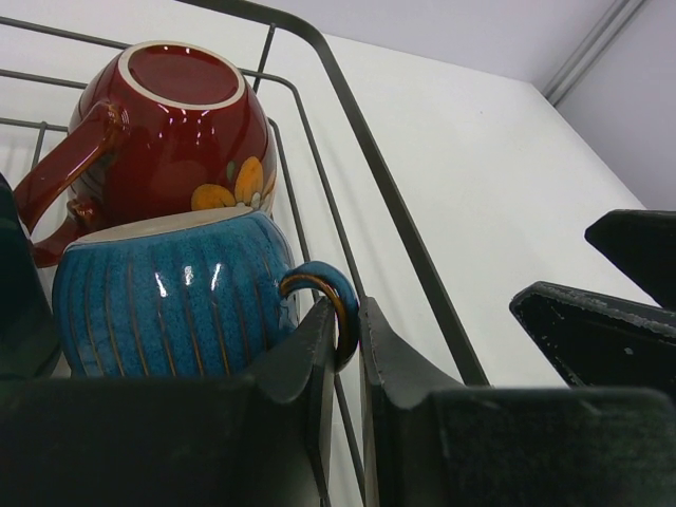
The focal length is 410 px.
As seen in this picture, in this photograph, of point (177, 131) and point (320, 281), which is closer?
point (320, 281)

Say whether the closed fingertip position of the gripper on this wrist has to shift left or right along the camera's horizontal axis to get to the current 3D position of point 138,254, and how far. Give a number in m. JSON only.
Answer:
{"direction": "left", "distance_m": 0.060}

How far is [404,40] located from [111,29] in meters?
0.375

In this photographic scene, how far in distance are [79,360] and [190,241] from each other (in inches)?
1.81

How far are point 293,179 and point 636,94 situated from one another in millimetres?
606

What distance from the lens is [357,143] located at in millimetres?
393

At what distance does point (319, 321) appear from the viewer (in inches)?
4.55

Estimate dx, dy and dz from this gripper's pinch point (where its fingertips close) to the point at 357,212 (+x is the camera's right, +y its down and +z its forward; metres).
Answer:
(0.010, -0.052, 0.185)

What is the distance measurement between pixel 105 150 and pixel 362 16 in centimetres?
47.6

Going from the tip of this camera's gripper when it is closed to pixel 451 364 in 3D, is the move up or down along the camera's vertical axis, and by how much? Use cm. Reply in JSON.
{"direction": "down", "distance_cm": 5.5}

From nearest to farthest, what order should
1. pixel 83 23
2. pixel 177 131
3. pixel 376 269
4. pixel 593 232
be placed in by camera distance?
pixel 593 232 < pixel 177 131 < pixel 376 269 < pixel 83 23

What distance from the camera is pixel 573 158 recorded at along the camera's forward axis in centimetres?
56.8

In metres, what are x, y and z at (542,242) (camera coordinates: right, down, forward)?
(0.198, -0.012, 0.409)

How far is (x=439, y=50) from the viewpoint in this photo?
60.6 cm

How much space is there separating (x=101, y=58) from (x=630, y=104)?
2.354 feet

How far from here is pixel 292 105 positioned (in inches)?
15.38

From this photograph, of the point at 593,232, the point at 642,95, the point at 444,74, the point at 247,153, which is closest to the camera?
the point at 593,232

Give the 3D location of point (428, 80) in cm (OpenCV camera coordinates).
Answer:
(11.2, -22.8, 54.0)

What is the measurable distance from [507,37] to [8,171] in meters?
0.655

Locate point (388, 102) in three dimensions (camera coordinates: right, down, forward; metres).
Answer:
(0.050, -0.170, 0.464)

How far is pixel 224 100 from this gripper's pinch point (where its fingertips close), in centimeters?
9.9

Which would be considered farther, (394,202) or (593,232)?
(394,202)

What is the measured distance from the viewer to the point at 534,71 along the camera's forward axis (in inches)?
27.58

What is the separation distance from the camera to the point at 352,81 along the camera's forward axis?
1.513 feet

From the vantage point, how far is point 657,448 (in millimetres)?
30

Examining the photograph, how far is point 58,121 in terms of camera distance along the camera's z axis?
0.276 meters

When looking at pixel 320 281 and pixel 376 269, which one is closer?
pixel 320 281
